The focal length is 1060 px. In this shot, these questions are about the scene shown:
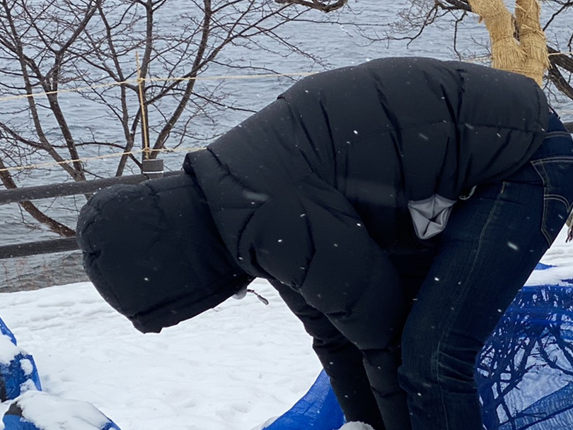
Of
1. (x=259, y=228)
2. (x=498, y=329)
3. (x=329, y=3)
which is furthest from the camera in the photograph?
(x=329, y=3)

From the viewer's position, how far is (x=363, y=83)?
1.98 meters

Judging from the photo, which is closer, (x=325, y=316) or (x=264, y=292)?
(x=325, y=316)

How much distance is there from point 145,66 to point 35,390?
891cm

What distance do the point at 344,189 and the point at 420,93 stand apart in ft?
0.77

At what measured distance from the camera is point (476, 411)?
6.57 ft

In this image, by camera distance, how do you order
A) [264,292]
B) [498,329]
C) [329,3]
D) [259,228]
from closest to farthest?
[259,228] < [498,329] < [264,292] < [329,3]

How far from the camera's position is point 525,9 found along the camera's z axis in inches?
288

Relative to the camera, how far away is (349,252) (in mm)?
1863

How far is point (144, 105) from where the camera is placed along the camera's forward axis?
8.97 meters

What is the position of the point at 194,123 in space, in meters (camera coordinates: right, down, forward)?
(-1.85, -1.86, 21.84)

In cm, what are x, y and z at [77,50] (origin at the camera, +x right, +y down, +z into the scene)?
(-270, -214, 1420)

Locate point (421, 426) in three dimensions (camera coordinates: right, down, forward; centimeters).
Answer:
(26, 40, 197)

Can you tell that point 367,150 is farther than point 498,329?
No

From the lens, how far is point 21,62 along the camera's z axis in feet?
44.2

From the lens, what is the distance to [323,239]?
72.3 inches

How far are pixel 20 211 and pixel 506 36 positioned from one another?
46.9 ft

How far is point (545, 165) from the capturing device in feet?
6.68

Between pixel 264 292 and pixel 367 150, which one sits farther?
pixel 264 292

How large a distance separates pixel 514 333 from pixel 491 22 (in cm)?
433

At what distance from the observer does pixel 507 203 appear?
6.56 feet

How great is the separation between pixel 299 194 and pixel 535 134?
0.51m

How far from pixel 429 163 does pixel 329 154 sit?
0.19 metres
